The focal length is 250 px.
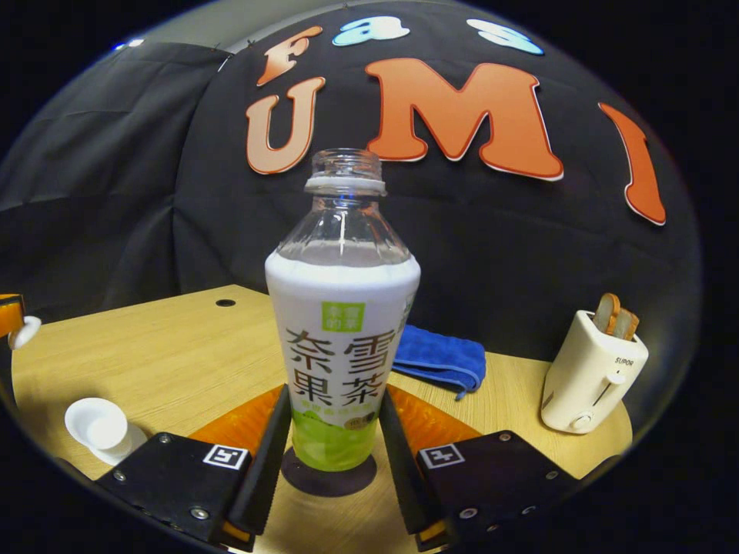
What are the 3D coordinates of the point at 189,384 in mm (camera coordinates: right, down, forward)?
(-234, 165, 234)

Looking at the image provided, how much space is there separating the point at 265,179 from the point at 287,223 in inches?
5.73

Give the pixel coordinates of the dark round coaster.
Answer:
[330, 478]

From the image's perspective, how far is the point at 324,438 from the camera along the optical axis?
101 millimetres

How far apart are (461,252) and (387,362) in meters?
0.320

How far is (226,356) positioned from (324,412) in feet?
1.023

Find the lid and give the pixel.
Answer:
[25, 332]

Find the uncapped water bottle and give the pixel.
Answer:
(342, 338)

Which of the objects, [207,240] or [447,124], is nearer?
[447,124]

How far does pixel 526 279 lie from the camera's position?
33.1 centimetres

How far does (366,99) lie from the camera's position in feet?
1.179

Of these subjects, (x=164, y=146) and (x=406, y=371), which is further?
(x=164, y=146)

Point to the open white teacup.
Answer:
(103,432)

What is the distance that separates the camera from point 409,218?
39.1 centimetres

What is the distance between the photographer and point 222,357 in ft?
1.033

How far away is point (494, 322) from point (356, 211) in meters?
0.382

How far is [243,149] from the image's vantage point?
0.517 m

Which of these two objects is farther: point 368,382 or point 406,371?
point 406,371

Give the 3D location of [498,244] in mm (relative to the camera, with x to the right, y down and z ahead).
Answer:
(199, -57, 339)

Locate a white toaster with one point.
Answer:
(590, 372)

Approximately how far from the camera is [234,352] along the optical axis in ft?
1.101

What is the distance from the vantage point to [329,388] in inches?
3.34
